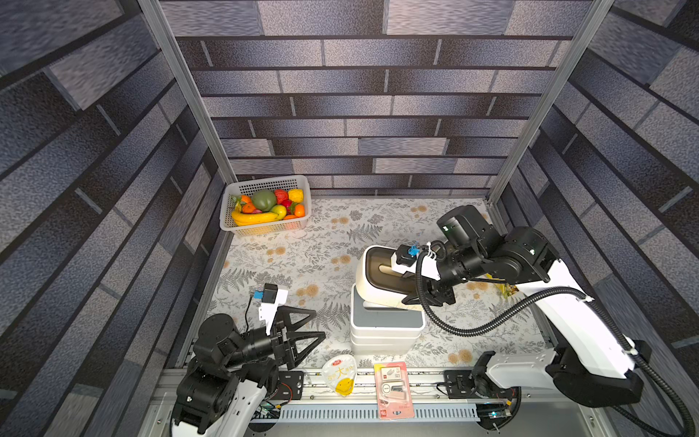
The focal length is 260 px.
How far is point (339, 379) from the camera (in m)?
0.684
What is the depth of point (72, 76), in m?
0.512
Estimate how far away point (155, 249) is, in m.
0.739
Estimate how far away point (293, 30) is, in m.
0.771
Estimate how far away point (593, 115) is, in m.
0.745
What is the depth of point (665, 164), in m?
0.566
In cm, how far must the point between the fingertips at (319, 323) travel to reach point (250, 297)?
15.7
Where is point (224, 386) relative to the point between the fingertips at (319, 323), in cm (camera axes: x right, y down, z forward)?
-15.1, 6.4, -11.8
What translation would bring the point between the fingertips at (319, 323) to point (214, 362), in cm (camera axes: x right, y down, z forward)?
-16.2, 1.7, -12.8
